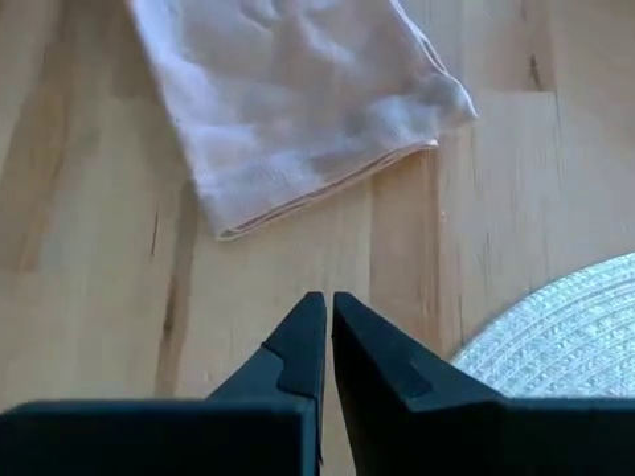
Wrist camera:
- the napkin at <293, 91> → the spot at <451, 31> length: 8.6 cm
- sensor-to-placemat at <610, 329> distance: 18.1 cm
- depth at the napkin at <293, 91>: 20.8 cm
